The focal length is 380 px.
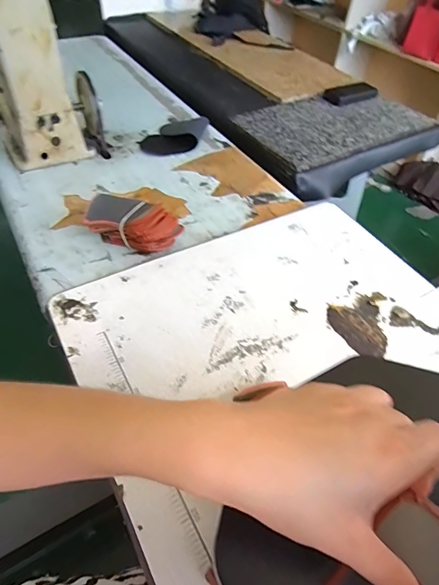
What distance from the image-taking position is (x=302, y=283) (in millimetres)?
589

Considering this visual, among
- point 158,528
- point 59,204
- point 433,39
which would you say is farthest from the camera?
point 433,39

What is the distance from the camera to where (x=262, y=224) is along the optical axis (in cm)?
67.5

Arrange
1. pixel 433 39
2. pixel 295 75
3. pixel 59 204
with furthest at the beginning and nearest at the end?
pixel 433 39 → pixel 295 75 → pixel 59 204

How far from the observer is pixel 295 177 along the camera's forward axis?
85.4cm

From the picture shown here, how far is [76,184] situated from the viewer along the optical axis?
0.77 meters

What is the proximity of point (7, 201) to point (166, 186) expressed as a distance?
0.30 metres

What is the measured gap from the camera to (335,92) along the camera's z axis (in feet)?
3.61

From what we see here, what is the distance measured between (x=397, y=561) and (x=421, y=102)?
2536mm

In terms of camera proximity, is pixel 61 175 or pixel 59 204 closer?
pixel 59 204

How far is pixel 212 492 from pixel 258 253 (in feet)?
1.56

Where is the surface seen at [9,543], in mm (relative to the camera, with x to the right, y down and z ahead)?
(-425, 506, 766)

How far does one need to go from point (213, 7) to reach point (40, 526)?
1759 millimetres

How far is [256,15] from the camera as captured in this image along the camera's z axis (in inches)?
59.75

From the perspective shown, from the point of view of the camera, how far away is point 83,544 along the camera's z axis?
37.81 inches

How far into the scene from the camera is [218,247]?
62.6 centimetres

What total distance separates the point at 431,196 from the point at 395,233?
0.962 ft

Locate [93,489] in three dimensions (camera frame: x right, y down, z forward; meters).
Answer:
(-0.272, 0.425, 0.819)

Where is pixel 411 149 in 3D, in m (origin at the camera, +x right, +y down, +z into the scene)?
(0.517, -0.386, 1.021)

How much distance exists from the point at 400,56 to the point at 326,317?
7.931 ft

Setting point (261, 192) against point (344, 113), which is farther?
point (344, 113)

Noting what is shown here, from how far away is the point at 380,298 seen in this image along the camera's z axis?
1.902 feet
